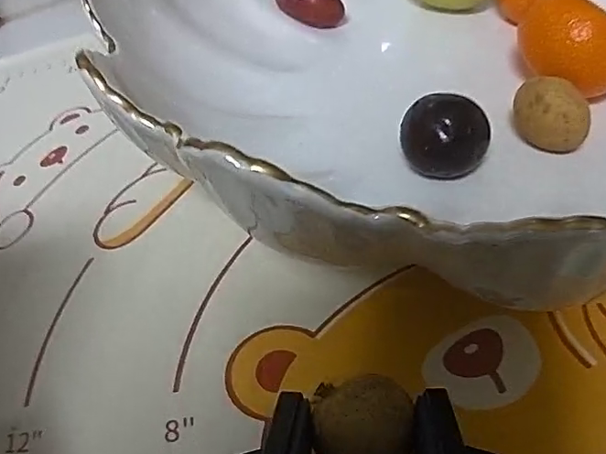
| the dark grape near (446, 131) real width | 3cm |
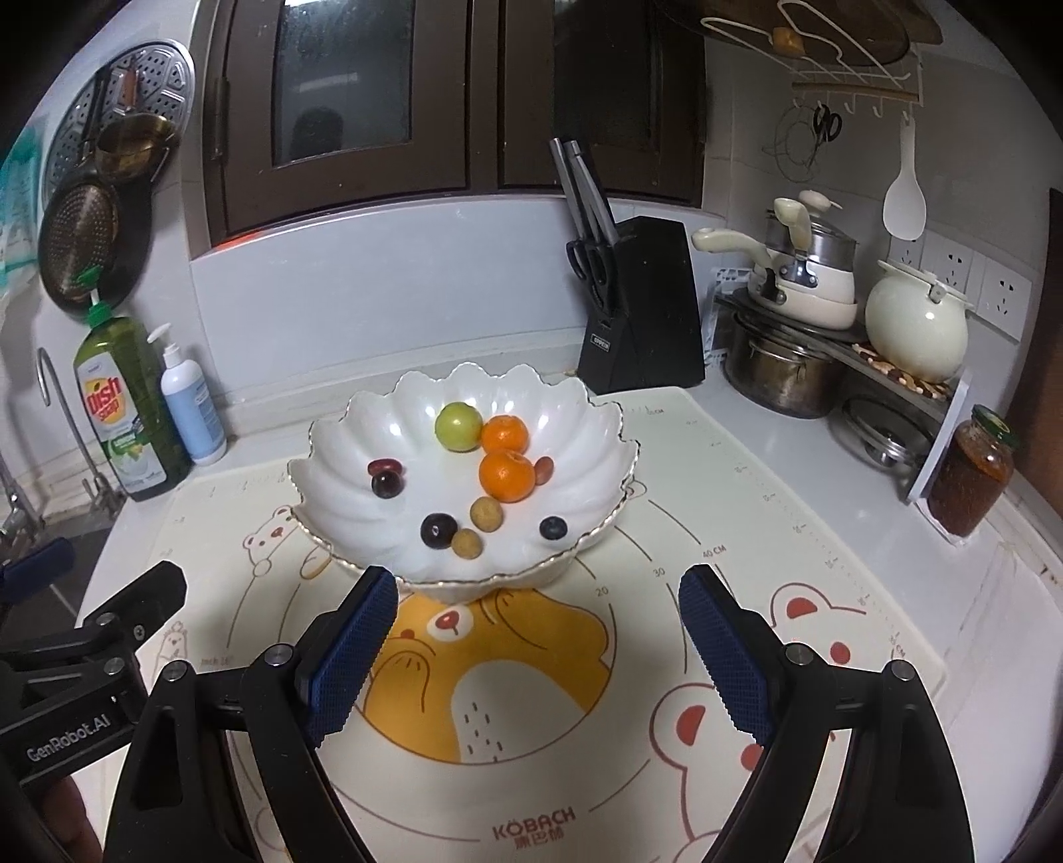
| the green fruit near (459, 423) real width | 5cm |
